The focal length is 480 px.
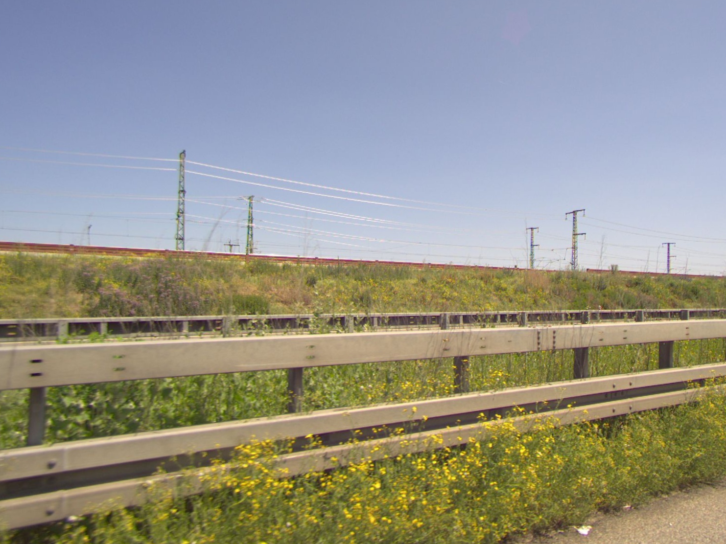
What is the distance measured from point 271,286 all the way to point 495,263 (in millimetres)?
21304

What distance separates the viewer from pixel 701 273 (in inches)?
2161

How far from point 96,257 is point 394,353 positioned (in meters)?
29.6

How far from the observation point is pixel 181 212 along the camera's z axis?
43531mm

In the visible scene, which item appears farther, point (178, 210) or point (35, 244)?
point (178, 210)

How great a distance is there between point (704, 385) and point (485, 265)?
3787 centimetres

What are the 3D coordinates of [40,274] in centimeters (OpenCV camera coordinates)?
(-1506, 14, 2406)

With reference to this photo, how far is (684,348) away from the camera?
6.88 meters

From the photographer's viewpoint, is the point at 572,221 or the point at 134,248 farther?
the point at 572,221

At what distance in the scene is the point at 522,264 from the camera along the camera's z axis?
1774 inches

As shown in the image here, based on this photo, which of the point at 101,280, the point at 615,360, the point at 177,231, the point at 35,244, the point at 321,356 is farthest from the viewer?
the point at 177,231

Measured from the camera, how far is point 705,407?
3756 mm

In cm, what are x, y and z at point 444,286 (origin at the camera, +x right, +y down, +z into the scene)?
(562, 99, 3275)

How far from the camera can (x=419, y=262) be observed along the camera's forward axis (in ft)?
123

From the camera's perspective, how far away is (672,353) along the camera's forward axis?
560cm

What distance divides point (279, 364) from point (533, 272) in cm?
3845

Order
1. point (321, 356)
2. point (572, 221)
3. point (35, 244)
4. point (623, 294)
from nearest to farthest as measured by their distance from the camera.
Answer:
point (321, 356) → point (35, 244) → point (623, 294) → point (572, 221)

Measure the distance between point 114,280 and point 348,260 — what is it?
16.9 m

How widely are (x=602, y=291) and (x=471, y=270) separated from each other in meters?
12.1

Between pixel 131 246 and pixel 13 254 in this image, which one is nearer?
pixel 13 254

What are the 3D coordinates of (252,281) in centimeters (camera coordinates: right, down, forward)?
(-619, 52, 2791)

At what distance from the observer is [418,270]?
36.0 meters

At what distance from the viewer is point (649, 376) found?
4038 millimetres
